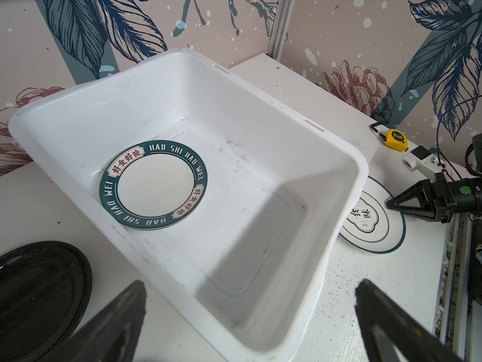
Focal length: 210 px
Hey, how wide's the white plastic bin located at 235,264 in millimeters? -> I'd say 417 millimetres.
How far does the black plate located at 15,311 lie from the point of view of this shot in millimeters? -> Close to 273 millimetres.
Work out how far the black plate located at 15,311 is from the white plastic bin located at 235,264. Give it in millimeters. -> Approximately 288 millimetres.
Can you tell me whether the white plastic bin located at 235,264 or the yellow tape measure located at 396,140 is closer to the camera? -> The white plastic bin is nearer.
